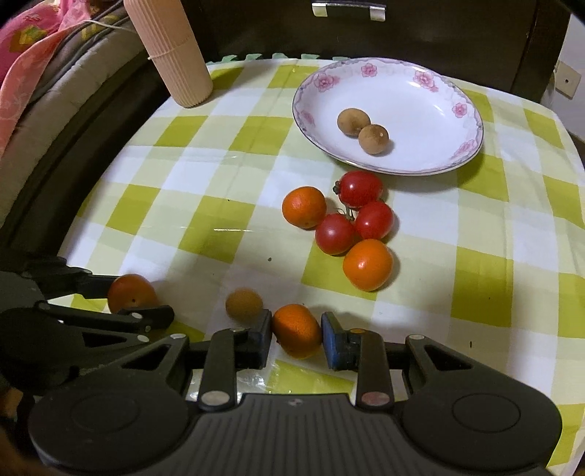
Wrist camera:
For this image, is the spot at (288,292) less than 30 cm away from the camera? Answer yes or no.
Yes

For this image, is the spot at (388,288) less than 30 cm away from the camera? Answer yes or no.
Yes

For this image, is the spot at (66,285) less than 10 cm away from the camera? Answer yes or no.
No

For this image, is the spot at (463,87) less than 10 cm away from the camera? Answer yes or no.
No

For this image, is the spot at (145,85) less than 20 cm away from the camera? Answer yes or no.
No

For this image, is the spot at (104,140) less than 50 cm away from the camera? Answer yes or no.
Yes

